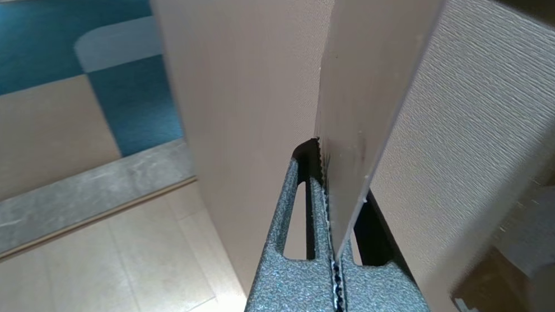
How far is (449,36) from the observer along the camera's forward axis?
136mm

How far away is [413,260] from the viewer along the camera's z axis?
0.206 metres

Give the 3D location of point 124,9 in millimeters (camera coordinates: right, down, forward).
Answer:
(-949, -910, 2298)

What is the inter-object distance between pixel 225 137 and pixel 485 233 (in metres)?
0.477

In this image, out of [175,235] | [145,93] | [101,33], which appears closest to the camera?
[175,235]

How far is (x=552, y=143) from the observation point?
112 mm

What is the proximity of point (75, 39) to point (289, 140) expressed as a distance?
6.928 ft

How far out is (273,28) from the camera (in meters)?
0.286

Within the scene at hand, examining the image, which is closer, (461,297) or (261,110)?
(461,297)

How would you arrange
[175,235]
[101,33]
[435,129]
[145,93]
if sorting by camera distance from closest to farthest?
[435,129] < [175,235] < [145,93] < [101,33]

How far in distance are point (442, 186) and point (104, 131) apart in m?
1.558

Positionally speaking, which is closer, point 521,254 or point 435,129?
point 521,254

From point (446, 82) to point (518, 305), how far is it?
0.091 metres

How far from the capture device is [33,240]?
3.711 feet

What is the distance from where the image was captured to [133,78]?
1.773m

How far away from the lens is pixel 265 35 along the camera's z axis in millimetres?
304

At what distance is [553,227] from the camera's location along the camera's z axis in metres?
0.114

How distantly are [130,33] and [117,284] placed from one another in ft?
4.989

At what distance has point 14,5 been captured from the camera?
2.267 m

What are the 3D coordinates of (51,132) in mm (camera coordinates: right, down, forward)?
(-920, -96, 1493)

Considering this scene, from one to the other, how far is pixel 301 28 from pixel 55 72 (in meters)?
1.931

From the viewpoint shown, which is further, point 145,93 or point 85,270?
point 145,93

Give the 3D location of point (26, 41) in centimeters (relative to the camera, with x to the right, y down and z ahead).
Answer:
(-135.3, -61.7, 199.2)
